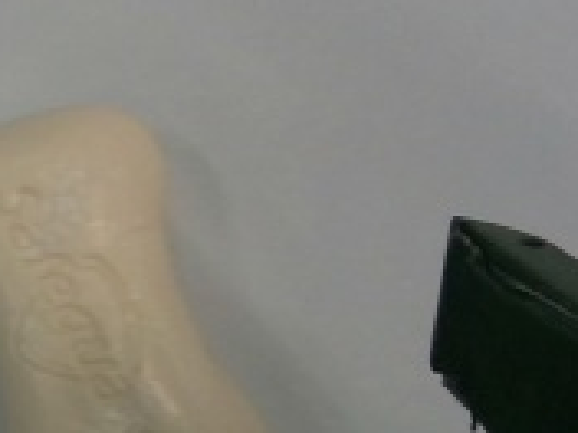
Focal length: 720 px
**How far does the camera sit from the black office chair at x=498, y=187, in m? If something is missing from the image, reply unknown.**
unknown

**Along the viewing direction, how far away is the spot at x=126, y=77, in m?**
0.177

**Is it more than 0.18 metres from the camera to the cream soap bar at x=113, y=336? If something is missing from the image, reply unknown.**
no

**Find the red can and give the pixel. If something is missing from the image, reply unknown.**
unknown

